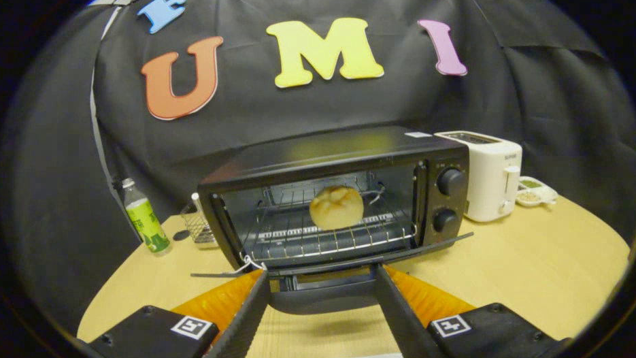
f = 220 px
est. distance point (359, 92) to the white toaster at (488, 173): 0.469 metres
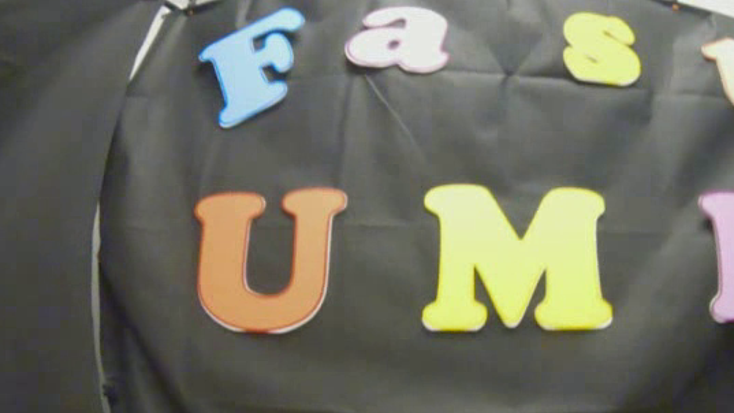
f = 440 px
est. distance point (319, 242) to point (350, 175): 0.156 metres
